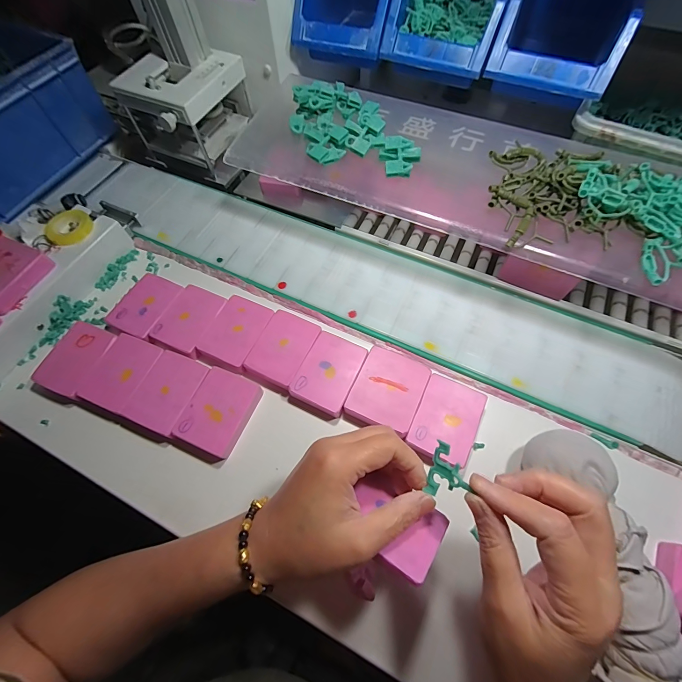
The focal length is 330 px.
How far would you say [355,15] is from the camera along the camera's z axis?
514mm

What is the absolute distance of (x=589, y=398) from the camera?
34.1 cm

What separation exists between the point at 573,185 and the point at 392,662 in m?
0.440

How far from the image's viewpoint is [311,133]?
375mm

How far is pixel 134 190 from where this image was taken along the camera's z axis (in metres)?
0.494

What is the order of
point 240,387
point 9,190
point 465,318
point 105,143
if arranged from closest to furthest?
point 240,387, point 465,318, point 9,190, point 105,143

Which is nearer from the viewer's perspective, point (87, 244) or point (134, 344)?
point (134, 344)

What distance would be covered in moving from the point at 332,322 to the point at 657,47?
555mm

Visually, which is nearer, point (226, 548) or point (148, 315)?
point (226, 548)

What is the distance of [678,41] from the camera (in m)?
0.422

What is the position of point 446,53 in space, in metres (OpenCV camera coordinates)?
(0.120, -0.327, 0.380)

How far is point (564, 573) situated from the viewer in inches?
6.48

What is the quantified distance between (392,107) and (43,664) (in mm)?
588

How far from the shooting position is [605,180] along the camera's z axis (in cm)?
30.8

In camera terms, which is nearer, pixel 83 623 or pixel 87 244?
pixel 83 623

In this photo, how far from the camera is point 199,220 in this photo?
463mm

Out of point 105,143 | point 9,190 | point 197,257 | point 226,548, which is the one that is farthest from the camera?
point 105,143

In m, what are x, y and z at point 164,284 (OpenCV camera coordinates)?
(-0.213, -0.069, 0.403)

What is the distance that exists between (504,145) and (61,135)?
61.8 centimetres

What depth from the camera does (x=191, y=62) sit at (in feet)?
1.474

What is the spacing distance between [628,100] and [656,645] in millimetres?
616

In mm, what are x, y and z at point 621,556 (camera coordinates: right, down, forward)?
(203, 156, 241)

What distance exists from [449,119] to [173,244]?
0.384m
